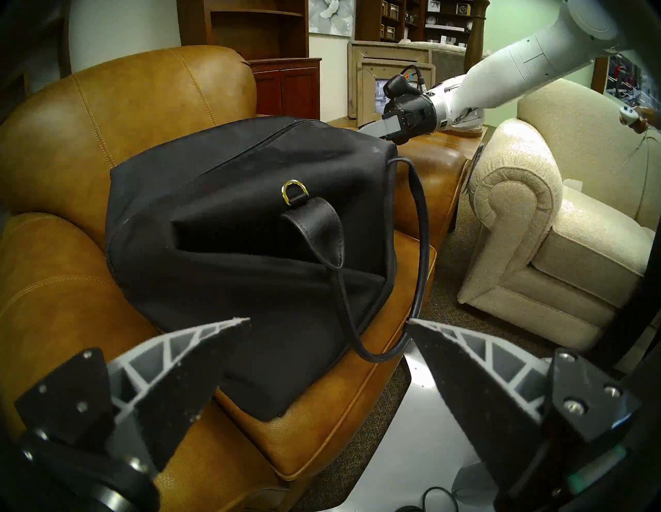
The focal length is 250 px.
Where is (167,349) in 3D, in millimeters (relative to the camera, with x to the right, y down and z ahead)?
(-51, 30, 73)

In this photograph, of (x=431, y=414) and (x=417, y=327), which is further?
(x=431, y=414)

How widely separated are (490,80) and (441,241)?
1.297 ft

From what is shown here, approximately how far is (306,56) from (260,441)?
2307 mm

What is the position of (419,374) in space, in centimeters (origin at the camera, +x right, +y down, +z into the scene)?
(28.5, 37.6, 75.9)

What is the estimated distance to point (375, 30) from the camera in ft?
7.918

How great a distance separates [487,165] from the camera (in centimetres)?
67.1

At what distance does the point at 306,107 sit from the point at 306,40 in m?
0.524

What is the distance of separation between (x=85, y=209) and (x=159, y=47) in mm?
1414

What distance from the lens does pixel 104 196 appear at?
0.471 m

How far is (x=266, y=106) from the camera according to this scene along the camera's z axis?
1542 mm

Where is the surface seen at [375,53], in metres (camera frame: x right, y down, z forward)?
(0.189, -0.821, 0.927)

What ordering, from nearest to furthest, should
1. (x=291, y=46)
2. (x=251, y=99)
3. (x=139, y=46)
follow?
(x=251, y=99) → (x=139, y=46) → (x=291, y=46)

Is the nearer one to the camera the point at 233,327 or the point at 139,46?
the point at 233,327

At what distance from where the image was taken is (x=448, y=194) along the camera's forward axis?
0.558 meters

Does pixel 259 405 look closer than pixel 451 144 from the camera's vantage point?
Yes

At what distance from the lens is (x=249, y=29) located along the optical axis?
1486 mm

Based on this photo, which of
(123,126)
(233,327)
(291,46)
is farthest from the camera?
(291,46)

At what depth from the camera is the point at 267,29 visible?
160.4 centimetres

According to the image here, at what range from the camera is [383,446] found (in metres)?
0.605

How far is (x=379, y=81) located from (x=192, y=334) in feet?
3.332

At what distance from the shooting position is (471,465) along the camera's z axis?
51.2 centimetres

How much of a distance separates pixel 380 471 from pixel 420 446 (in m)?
0.126
